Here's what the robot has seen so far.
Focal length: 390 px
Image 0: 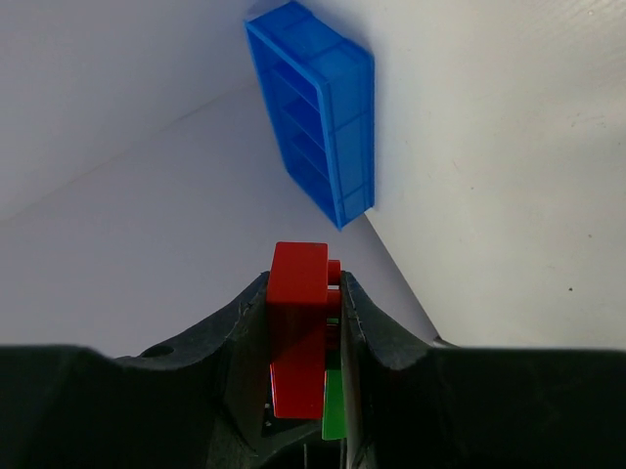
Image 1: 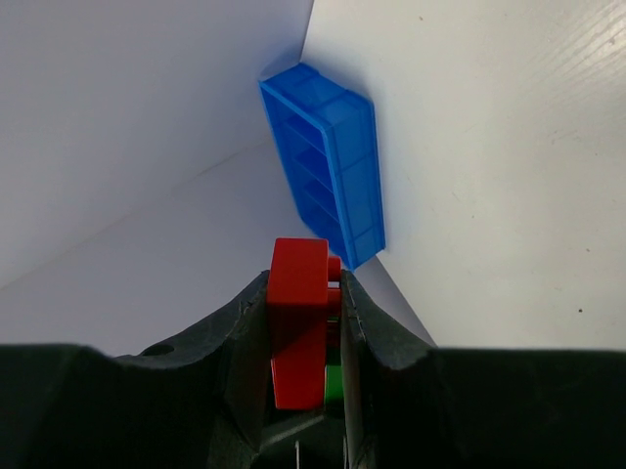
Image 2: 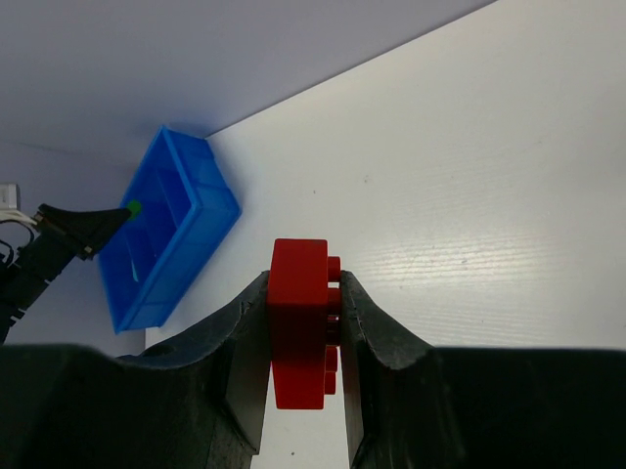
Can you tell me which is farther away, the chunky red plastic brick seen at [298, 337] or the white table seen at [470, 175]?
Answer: The white table
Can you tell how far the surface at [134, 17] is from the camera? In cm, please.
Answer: 38.1 cm
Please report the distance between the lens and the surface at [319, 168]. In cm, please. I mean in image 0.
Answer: 70.8 cm
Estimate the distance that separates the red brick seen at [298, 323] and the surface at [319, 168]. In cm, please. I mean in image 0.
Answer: 60.2 cm
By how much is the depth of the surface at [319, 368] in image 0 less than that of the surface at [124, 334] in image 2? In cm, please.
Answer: 67.1 cm
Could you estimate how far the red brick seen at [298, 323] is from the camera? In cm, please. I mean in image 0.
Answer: 12.4 cm
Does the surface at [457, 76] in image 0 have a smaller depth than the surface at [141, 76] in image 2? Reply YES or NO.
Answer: YES
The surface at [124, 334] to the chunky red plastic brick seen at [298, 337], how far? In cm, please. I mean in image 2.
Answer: 81.2 cm
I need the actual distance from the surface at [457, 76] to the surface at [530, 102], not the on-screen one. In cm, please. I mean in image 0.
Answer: 8.1 cm
